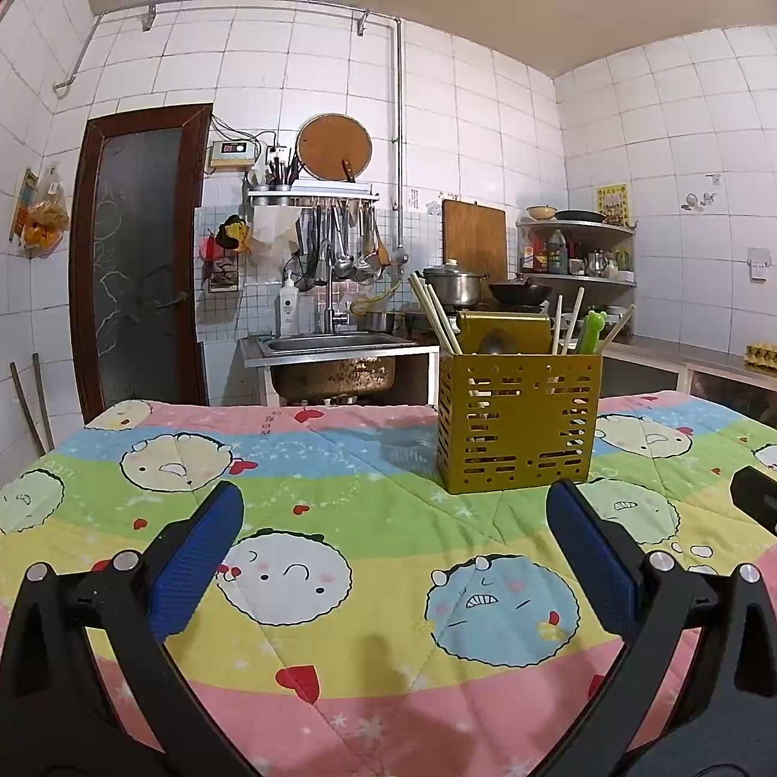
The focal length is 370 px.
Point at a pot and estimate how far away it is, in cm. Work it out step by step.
Position in the image: (457, 287)
Endpoints: (424, 269), (479, 298)
Size in the image = √((479 − 424)² + (298 − 269)²) = 62 px
Physical size ≈ 25.4 cm
Distance = focal length × physical size / size in the image = 370 × 25.4 / 62 = 151.6 cm
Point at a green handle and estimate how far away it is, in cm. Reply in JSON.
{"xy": [593, 324], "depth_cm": 30.9}
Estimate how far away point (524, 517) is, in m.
0.276
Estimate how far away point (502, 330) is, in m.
0.376
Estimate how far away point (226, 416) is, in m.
0.496
